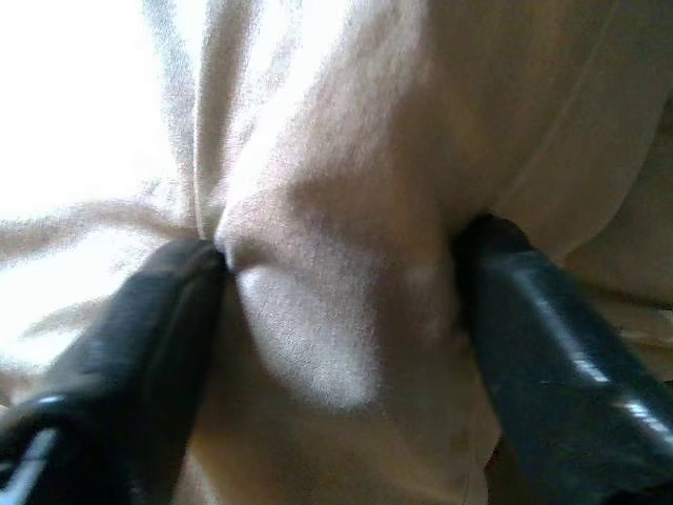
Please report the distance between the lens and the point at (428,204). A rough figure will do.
Around 8 centimeters

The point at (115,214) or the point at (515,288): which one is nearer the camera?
The point at (515,288)

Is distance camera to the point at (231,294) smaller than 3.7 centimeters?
No

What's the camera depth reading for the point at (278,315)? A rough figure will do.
Around 8 centimeters

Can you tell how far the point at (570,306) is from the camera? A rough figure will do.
Around 6 centimeters

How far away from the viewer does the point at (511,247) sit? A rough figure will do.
Around 8 centimeters

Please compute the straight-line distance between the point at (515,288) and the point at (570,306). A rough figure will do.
Around 1 centimeter

